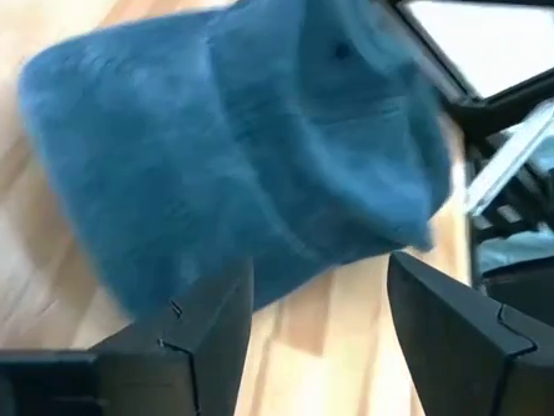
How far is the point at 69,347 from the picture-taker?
148 mm

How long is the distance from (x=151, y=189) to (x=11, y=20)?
3.70 inches

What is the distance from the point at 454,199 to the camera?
41.0cm

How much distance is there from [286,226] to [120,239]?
6.6cm

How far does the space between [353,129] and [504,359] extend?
146 mm

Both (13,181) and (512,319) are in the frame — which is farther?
(13,181)

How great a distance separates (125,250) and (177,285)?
24mm

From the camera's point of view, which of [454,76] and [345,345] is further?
[454,76]

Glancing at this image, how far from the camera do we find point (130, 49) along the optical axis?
0.508 feet

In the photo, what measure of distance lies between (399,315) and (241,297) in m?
0.038

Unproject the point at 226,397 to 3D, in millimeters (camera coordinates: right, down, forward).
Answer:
(-10, 37, 79)

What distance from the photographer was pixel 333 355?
23.7 centimetres

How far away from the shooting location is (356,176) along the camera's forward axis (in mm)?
187

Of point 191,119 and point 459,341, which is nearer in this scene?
point 459,341

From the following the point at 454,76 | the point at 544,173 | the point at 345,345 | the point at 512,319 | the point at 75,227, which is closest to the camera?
the point at 512,319

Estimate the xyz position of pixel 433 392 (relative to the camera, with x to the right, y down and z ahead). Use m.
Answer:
(0.031, 0.037, 0.080)

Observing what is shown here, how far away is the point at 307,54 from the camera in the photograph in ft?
0.567

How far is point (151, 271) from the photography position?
157 mm

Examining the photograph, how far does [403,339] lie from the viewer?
94mm

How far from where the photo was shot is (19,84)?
0.482 feet

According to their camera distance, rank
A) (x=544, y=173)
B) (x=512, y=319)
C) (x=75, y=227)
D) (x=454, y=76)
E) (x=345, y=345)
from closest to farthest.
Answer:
1. (x=512, y=319)
2. (x=75, y=227)
3. (x=345, y=345)
4. (x=454, y=76)
5. (x=544, y=173)

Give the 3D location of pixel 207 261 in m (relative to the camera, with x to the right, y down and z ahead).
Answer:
(-0.028, 0.022, 0.163)

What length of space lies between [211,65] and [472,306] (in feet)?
0.440
